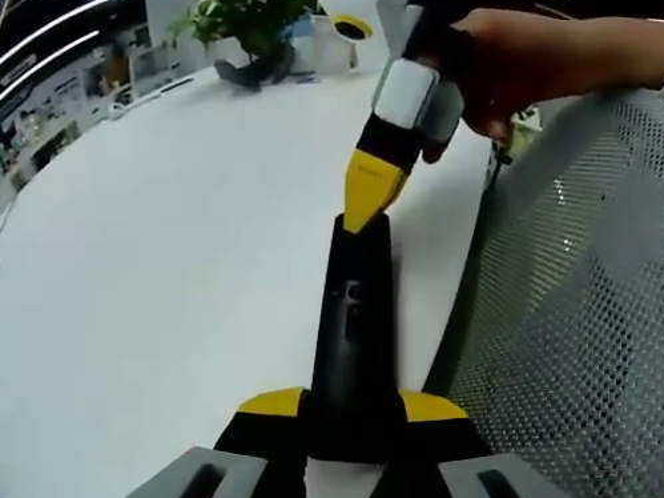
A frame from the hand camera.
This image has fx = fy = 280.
| less depth (point x=201, y=211 vs the remote control @ x=351, y=333) | The remote control @ x=351, y=333. |
| less depth (point x=172, y=366 vs point x=182, y=217) | Point x=172, y=366. |
| less depth (point x=116, y=277 vs point x=161, y=205) | Point x=116, y=277. |
| less depth (point x=172, y=73 vs point x=252, y=312) | Point x=252, y=312. |
| distance from the remote control @ x=351, y=333 to point x=172, y=366 | 4.2 inches. |
